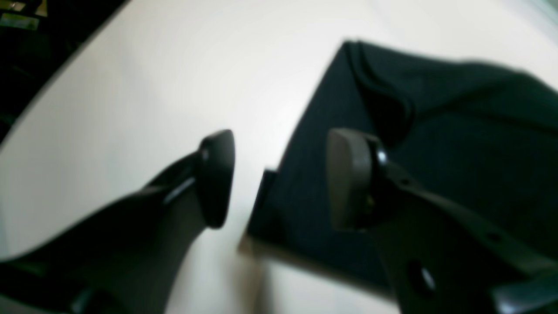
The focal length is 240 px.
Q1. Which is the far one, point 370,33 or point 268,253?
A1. Point 370,33.

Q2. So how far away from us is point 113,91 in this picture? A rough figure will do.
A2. 0.23 m.

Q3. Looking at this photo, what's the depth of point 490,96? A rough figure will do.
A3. 0.27 m.

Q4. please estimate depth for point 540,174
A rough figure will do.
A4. 0.24 m.

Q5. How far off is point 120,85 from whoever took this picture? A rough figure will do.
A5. 0.23 m.

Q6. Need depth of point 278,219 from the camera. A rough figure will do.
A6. 0.20 m.

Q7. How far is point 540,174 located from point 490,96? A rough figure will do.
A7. 0.10 m.

